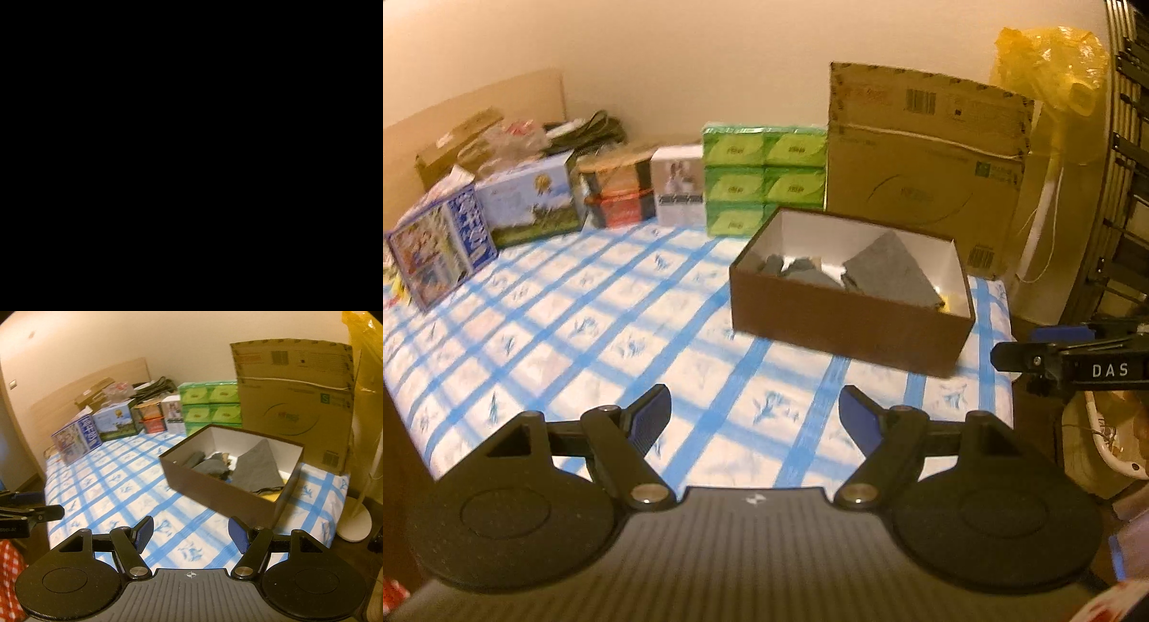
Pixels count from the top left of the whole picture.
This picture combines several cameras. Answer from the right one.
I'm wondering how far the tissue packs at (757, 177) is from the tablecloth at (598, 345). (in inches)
about 18.6 inches
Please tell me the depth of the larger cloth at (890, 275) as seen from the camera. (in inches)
about 22.7 inches
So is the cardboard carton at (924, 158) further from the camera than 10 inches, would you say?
yes
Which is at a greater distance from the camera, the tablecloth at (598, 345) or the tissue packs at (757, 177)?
the tissue packs
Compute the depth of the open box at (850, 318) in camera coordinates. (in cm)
about 46.7 centimeters
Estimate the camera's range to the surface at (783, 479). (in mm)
about 368 millimeters
